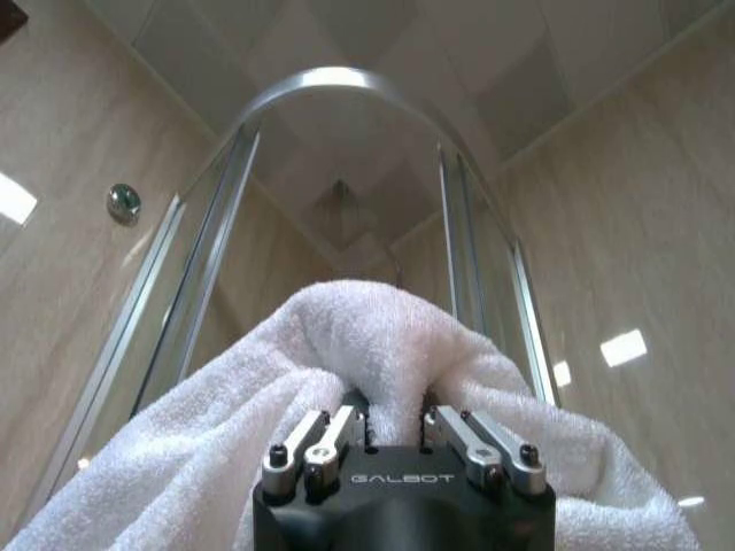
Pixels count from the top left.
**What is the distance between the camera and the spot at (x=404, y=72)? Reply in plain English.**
The camera depth at the spot at (x=404, y=72) is 1.27 m.

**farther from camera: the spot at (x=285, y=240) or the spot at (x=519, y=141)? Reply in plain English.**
For the spot at (x=285, y=240) versus the spot at (x=519, y=141), the deeper object is the spot at (x=285, y=240).

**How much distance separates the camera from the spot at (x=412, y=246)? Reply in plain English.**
The range from the camera to the spot at (x=412, y=246) is 1.63 m.

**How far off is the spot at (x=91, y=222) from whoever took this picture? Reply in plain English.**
The camera depth at the spot at (x=91, y=222) is 1.06 m.

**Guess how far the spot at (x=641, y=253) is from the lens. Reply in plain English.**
The z-distance from the camera to the spot at (x=641, y=253) is 1.01 m.

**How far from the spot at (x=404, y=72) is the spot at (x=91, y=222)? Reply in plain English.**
The Euclidean distance from the spot at (x=91, y=222) to the spot at (x=404, y=72) measures 1.03 m.

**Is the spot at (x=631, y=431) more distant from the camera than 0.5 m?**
yes

